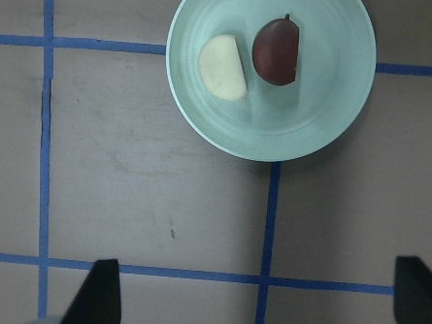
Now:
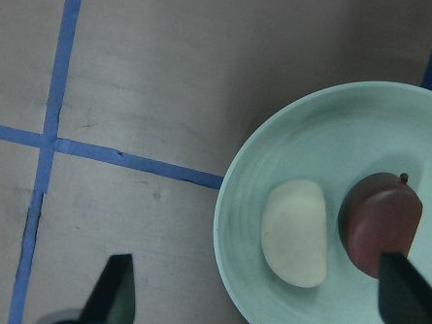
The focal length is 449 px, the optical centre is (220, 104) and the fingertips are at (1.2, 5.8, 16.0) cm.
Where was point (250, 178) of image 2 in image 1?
[189, 41]
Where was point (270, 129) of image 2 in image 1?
[193, 1]
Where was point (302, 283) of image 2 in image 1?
[230, 97]
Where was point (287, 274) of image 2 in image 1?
[219, 92]
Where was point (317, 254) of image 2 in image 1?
[237, 75]
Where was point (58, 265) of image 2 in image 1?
[69, 130]
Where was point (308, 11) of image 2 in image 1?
out of view
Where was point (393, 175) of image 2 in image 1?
[282, 18]
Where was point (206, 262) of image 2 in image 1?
[171, 110]
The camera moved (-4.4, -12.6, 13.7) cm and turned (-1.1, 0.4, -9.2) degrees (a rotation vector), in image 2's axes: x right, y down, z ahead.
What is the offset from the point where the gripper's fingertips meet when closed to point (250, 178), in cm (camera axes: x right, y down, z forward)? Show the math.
Match in image 1: (189, 41)
Lens distortion: small
Corrected for the turn = (189, 41) rotated by (1.1, -0.4, 9.2) degrees = (197, 28)
Disparity in y = 28 - 178 = -150 px
Pixels from centre = 28 - 104 = -76 px
Depth = (focal length · move down - pixels from centre · move ahead) / disparity = (449 · (-12.6) - (-76) · 13.7) / (-150) = (-5657.4 - (-1041.2)) / (-150) = -4616.2 / (-150) = 30.8 cm
Right of the camera = (x - centre x) · depth / focal length = (250 - 220) · 30.8 / 449 = 2.1 cm
Down from the camera = (y - centre y) · depth / focal length = (178 - 104) · 30.8 / 449 = 5.1 cm
From the fingertips = (right, down, depth) - fingertips = (2.1, 5.1, 30.8) - (1.2, 5.8, 16.0) = (0.9, -0.7, 14.8) cm
Would the fingertips close on that exact spot? no
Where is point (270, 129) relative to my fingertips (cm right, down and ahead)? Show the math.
Match in image 1: (193, 1)
Lens distortion: small
Corrected for the turn = (193, 1) rotated by (1.1, -0.4, 9.2) degrees = (207, -11)
Disparity in y = -11 - 129 = -140 px
Pixels from centre = -11 - 104 = -115 px
Depth = (focal length · move down - pixels from centre · move ahead) / disparity = (449 · (-12.6) - (-115) · 13.7) / (-140) = (-5657.4 - (-1575.5)) / (-140) = -4081.9 / (-140) = 29.2 cm
Right of the camera = (x - centre x) · depth / focal length = (270 - 220) · 29.2 / 449 = 3.3 cm
Down from the camera = (y - centre y) · depth / focal length = (129 - 104) · 29.2 / 449 = 1.6 cm
From the fingertips = (right, down, depth) - fingertips = (3.3, 1.6, 29.2) - (1.2, 5.8, 16.0) = (2.1, -4.2, 13.2) cm
Would the fingertips close on that exact spot? no
